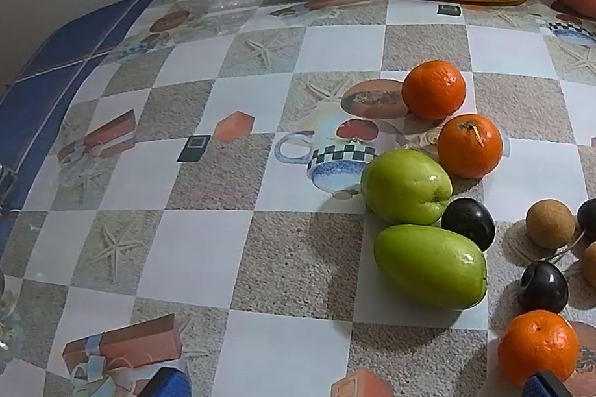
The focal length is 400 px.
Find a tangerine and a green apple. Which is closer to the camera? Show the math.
Tangerine: pixel (434, 88), depth ≈ 22.1 cm
Green apple: pixel (404, 185), depth ≈ 18.3 cm
Compare the depths: 18.3 < 22.1
Closer to the camera: green apple
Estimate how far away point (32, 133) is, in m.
0.329
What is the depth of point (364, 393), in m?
0.180
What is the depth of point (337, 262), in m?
0.212
